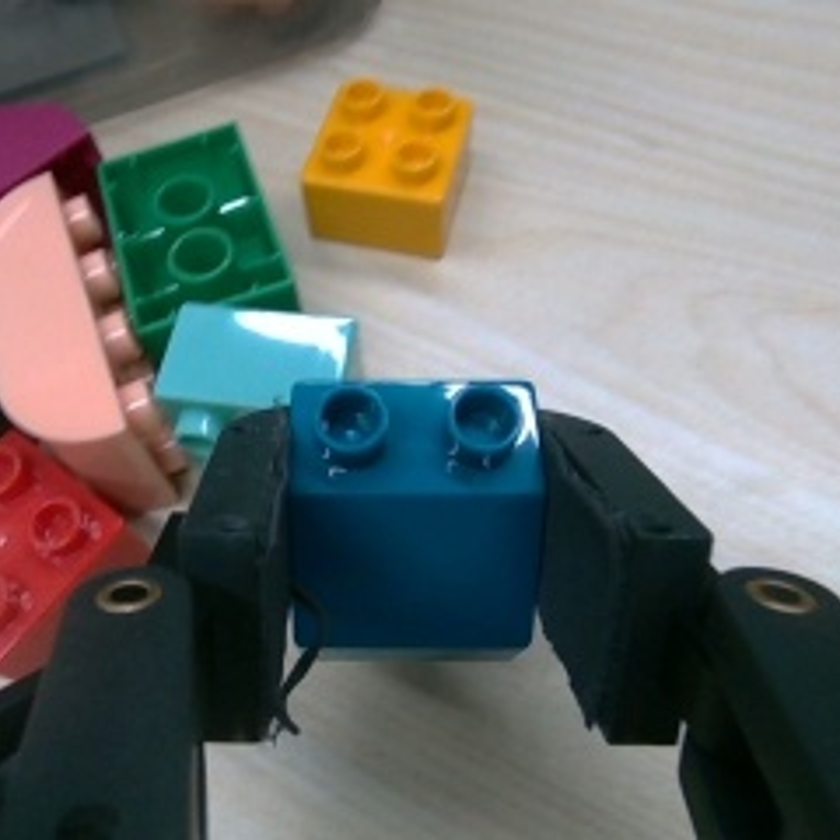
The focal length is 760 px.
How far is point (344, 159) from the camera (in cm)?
15.9
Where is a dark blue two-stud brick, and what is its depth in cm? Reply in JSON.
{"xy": [411, 526], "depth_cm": 8.8}
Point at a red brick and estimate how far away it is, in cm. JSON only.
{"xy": [1, 540], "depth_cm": 12.8}
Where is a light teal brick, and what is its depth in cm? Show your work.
Position in the image: (260, 362)
Edges: (163, 398), (310, 316)
Span in the image = sqrt((310 - 163)^2 + (398 - 316)^2) = 168 px
True span ≈ 2.8 cm
Depth = focal length * true span / span in the image = 760 * 2.8 / 168 = 12.7 cm
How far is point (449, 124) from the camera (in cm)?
16.5
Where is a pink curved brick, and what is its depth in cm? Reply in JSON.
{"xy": [47, 341], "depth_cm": 13.2}
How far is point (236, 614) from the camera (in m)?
0.072
